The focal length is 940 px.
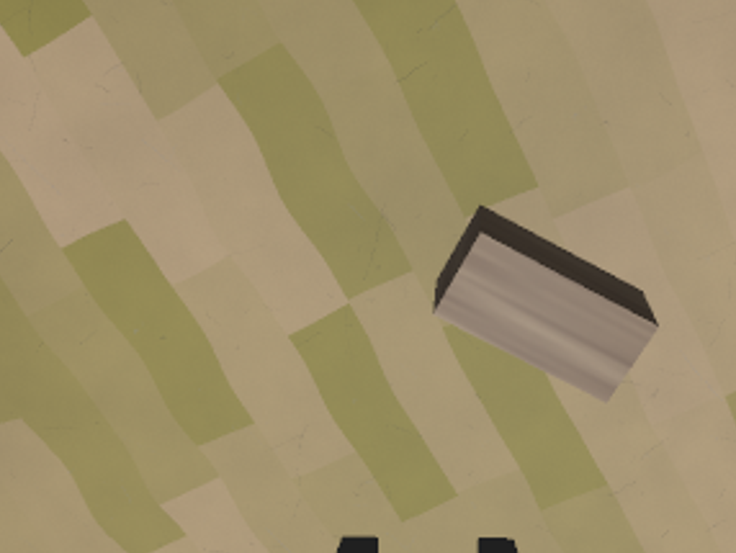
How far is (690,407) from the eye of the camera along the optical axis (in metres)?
0.30

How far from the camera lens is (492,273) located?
25.9cm

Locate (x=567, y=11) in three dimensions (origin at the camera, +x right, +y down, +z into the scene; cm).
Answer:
(5.5, -7.3, 26.0)

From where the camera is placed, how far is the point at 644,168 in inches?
10.74

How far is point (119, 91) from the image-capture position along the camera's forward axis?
28.2 cm

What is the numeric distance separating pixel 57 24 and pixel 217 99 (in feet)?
0.16

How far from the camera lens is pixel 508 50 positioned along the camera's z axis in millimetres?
266

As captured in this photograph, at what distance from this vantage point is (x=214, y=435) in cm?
31.9

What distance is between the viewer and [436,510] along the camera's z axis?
320 millimetres

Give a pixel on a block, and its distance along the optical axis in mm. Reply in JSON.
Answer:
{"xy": [544, 304], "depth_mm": 261}

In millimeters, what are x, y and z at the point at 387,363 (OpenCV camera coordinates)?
(6, 28, 303)

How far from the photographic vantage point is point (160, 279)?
0.988 feet
